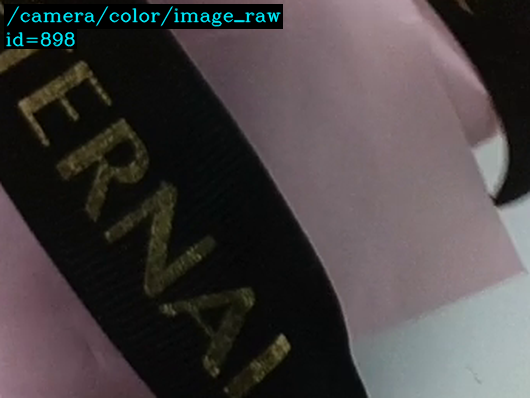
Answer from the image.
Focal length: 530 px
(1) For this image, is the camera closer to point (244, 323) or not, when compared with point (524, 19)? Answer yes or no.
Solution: Yes
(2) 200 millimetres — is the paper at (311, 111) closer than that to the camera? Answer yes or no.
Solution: Yes
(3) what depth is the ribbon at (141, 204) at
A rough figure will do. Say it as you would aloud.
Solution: Seventy millimetres
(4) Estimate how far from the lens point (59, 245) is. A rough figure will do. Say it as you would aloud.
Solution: Sixty-six millimetres
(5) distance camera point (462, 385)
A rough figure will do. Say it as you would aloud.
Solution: One hundred thirty-seven millimetres
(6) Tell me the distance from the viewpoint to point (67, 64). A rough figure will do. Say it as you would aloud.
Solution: Sixty-eight millimetres
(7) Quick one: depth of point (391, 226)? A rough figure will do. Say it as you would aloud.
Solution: One hundred one millimetres
